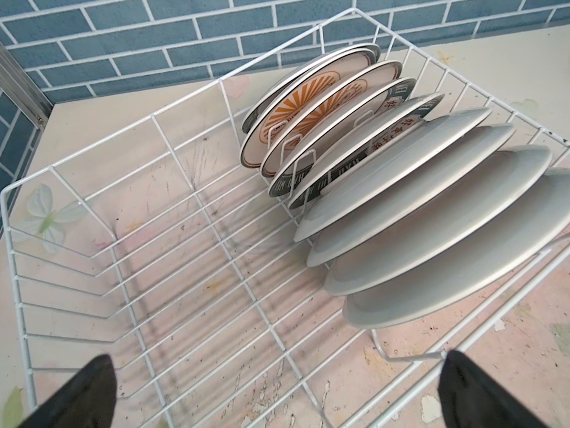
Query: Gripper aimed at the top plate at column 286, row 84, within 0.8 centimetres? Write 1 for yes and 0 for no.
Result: 0
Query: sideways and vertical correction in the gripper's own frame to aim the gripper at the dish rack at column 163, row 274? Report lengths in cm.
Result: 12.4 centimetres left and 18.3 centimetres down
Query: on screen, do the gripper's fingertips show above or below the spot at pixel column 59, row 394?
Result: above
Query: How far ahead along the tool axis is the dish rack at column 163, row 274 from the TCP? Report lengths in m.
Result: 0.237 metres
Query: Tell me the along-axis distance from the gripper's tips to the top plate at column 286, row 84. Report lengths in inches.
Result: 10.5 inches
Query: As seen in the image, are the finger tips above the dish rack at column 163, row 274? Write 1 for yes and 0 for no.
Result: 0
